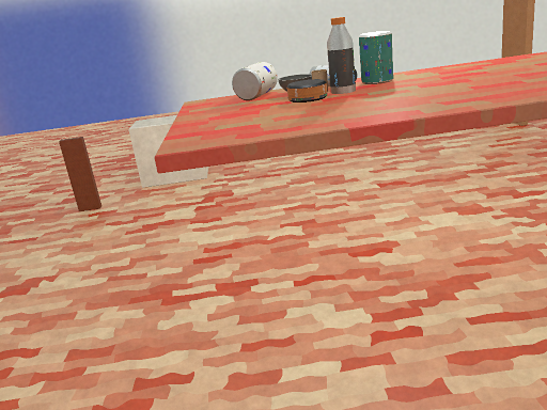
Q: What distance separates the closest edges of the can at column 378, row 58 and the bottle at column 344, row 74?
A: Roughly 5 cm.
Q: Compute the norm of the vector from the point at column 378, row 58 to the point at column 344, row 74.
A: Roughly 11 cm.
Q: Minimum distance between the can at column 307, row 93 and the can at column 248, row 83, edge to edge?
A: Roughly 7 cm.
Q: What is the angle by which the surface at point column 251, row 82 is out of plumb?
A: Roughly 0 deg.
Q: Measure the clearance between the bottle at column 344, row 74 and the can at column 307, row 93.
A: Roughly 2 cm.
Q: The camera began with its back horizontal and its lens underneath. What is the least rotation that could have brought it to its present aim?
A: Roughly 69 deg.
